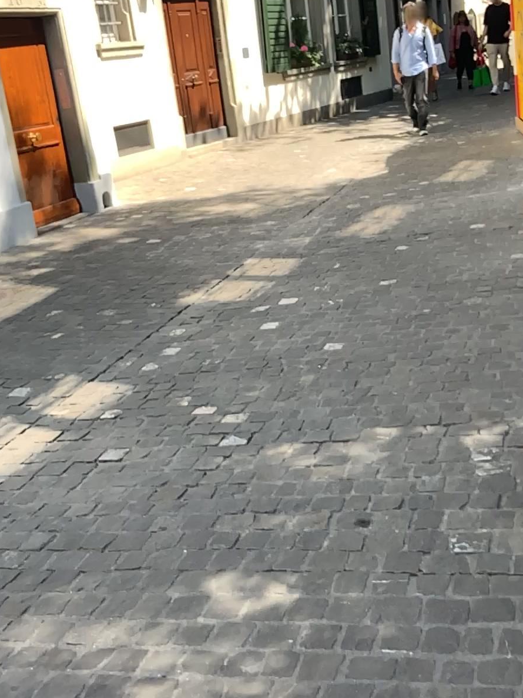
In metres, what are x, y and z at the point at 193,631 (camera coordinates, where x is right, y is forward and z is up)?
(-0.17, 2.37, -0.70)

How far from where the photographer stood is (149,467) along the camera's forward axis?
3414mm

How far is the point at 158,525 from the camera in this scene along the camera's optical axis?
2.97 m

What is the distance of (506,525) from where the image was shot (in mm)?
2574

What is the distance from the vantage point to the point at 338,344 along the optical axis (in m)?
4.39

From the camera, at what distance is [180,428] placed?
374 centimetres

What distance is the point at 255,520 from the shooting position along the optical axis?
2882 millimetres

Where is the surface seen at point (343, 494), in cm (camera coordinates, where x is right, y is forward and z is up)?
(26, 294, -45)

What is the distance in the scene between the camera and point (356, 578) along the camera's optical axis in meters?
2.47

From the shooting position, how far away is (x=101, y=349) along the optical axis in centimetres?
496

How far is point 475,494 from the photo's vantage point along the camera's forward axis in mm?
2770

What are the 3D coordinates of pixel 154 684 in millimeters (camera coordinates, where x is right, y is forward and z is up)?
(-245, 2197, -767)
